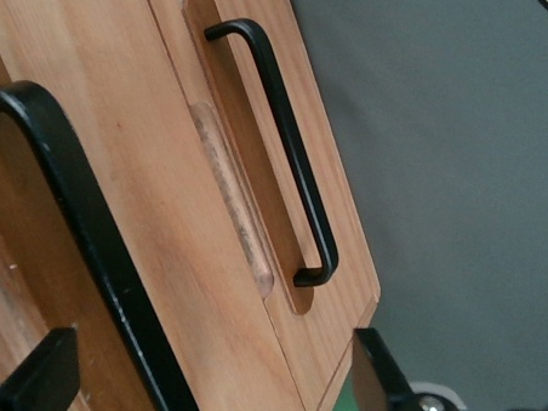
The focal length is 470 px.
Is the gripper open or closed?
Open
Depth check: which is nearer the camera, the thin black bar handle at [78, 213] or the surface at [135, 213]?
the thin black bar handle at [78, 213]
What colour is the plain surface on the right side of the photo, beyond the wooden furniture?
Grey
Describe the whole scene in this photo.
A light wooden piece of furniture with two black bar handles is seen at a tilt, against a plain grey background. A worn, rounded groove is cut into the wood between the handles. Dark gripper fingers show at the lower left and lower right edges, with a small patch of green near the bottom.
